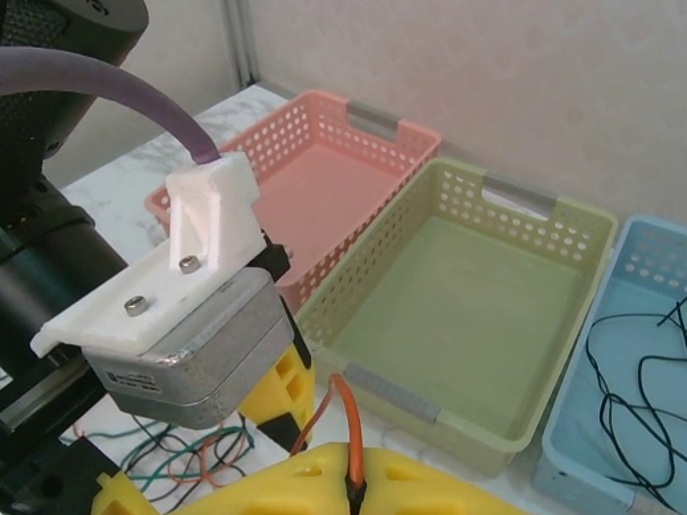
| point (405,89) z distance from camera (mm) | 723 |
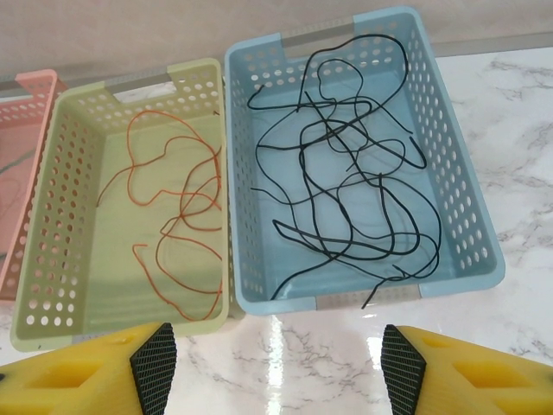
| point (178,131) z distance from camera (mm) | 454 |
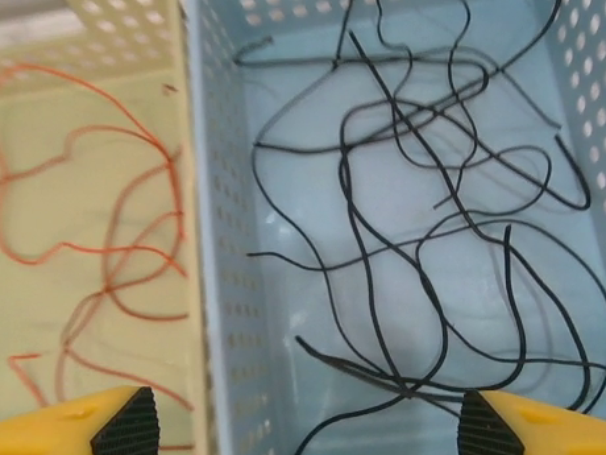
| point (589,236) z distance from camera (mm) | 287 |
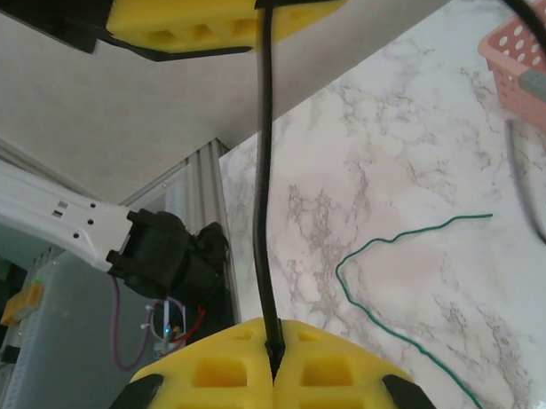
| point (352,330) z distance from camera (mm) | 337 |
